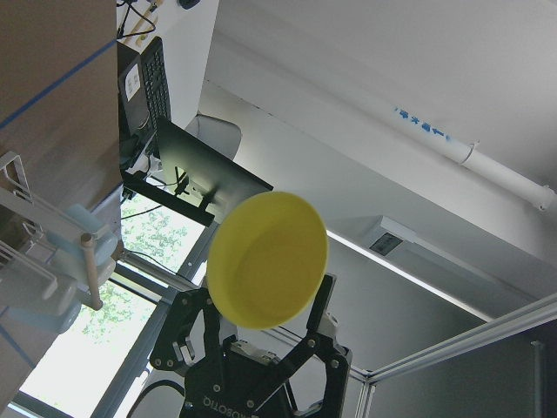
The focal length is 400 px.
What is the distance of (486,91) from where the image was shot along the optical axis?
2.474 meters

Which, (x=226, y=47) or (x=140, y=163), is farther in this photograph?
(x=226, y=47)

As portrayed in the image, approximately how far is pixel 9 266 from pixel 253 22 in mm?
2421

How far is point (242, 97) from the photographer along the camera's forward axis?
7.572 feet

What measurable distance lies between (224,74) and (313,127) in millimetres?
597

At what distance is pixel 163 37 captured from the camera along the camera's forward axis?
1.068 metres

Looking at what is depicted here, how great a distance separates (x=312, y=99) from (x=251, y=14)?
729 mm

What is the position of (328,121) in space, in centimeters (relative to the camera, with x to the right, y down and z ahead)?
(29.5, -53.4, 240.4)

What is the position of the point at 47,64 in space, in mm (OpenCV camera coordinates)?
(-316, -200, 550)

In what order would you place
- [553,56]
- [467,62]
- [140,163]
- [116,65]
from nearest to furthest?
[116,65], [140,163], [553,56], [467,62]

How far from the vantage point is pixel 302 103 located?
241.0 centimetres

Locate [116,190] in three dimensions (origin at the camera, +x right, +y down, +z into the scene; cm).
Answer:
(-40.1, -5.2, 99.7)

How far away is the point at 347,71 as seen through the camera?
8.706 ft

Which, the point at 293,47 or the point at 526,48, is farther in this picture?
the point at 293,47

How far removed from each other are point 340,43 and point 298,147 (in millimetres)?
765

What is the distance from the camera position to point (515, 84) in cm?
236.7

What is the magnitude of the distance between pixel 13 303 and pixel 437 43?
2.494m

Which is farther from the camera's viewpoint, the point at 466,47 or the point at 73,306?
the point at 466,47

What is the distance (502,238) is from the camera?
236.0 cm

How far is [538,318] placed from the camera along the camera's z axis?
77.4 centimetres

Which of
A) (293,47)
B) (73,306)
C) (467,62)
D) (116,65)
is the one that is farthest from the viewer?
(293,47)

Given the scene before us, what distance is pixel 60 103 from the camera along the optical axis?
2.033ft

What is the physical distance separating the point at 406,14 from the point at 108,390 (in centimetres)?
275.0
